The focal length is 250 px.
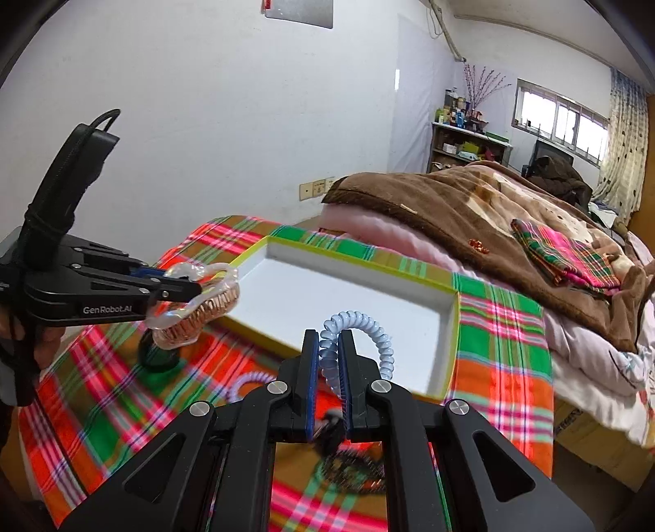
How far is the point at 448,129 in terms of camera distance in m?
1.802

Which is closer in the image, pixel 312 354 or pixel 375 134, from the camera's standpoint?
pixel 312 354

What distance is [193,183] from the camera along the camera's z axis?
2.748 feet

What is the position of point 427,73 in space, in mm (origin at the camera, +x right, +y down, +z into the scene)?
(832, -1640, 1442)

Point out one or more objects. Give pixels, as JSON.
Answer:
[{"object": "pale blue spiral hair tie", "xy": [369, 332]}]

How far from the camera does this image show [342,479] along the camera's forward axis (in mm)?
148

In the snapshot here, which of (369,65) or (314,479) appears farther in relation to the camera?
(369,65)

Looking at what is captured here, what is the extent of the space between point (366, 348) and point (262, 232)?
27.9cm

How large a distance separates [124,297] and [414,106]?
6.860ft

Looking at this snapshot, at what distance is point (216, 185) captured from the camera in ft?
3.014

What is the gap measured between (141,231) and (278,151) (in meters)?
0.686

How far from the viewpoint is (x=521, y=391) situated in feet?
0.632

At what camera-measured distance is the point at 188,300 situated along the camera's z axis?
6.64 inches

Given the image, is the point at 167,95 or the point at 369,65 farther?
the point at 369,65

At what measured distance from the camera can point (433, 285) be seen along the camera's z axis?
29.0 centimetres

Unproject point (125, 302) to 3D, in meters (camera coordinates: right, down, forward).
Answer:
(-0.105, 0.014, 0.101)

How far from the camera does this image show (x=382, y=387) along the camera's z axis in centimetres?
7.3

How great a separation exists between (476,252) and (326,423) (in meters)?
0.443
